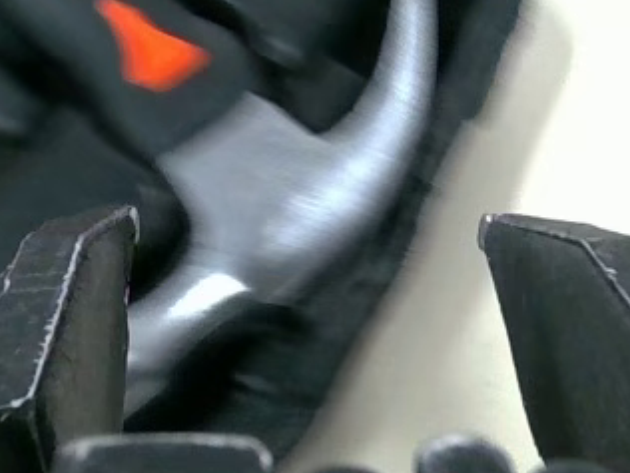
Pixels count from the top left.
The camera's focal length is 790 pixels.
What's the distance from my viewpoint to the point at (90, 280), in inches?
3.0 inches.
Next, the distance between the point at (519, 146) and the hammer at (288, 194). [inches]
1.8 inches.
